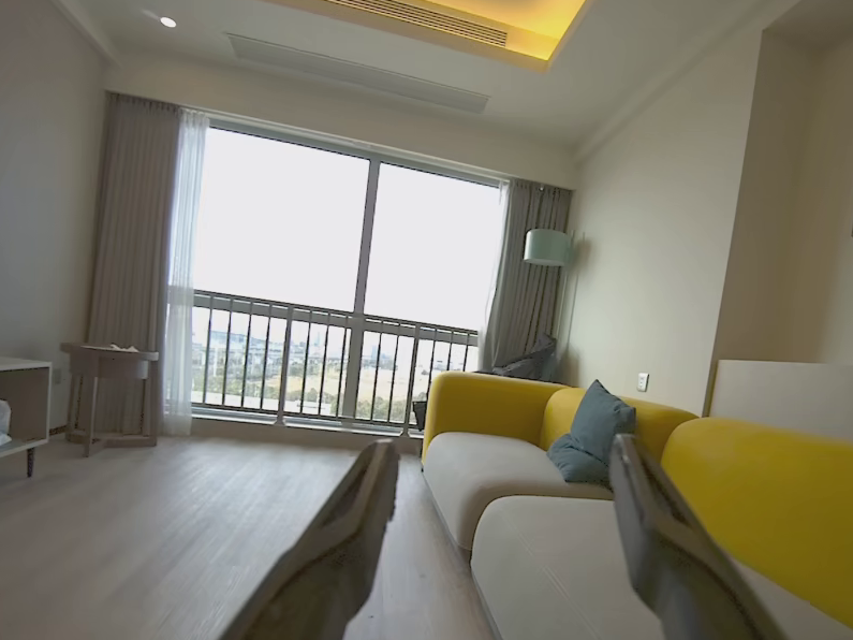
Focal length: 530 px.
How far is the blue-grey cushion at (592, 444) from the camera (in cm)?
168.8
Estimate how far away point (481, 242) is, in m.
3.468
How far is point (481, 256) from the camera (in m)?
3.471
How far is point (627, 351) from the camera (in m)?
2.244
